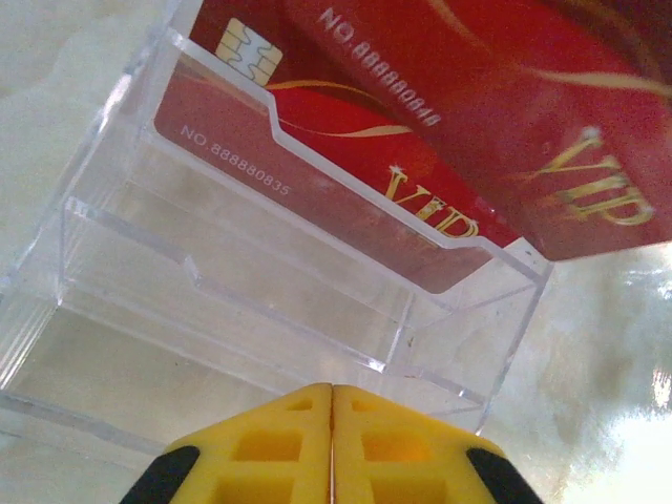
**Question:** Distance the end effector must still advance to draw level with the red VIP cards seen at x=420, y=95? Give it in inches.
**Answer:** Still 0.4 inches.

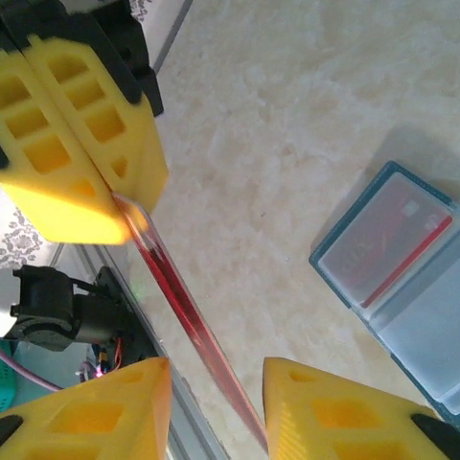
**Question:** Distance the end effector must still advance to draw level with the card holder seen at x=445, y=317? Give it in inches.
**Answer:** Still 4.7 inches.

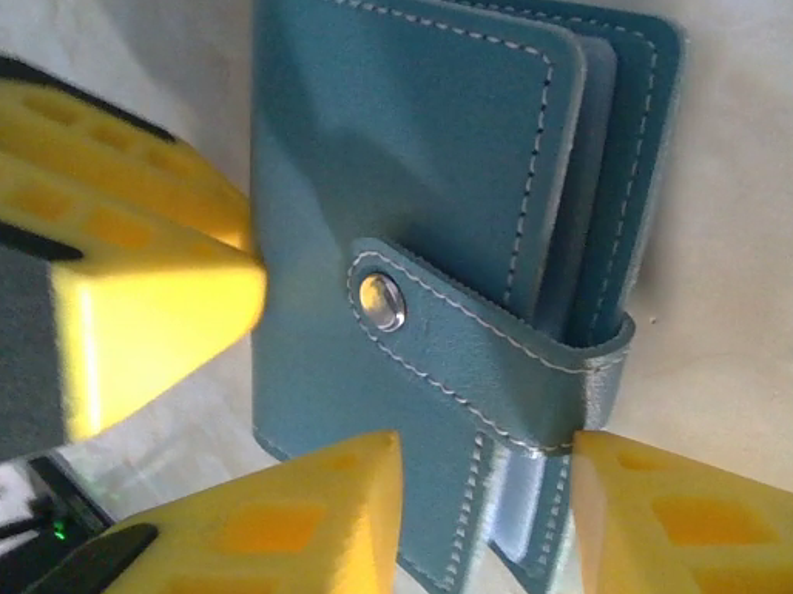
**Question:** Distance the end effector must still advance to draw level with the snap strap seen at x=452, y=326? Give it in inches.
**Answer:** Still 0.3 inches.

